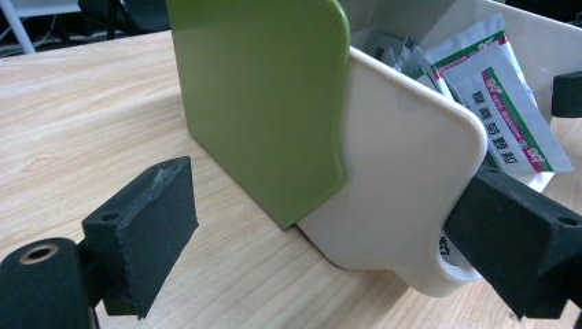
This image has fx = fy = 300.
Of the point at <220, 44> and the point at <427, 117>, the one with the larger depth is the point at <220, 44>.
Of the point at <538, 22> and the point at <56, 65>, the one with the larger depth is the point at <56, 65>.
Of the point at <169, 287> and the point at <396, 267>, the one with the larger depth is the point at <169, 287>.
Relative to the camera, the point at <512, 23> sits at a depth of 0.16 metres.
The point at <169, 287> lies at a distance from the point at <396, 267> of about 0.11 metres.
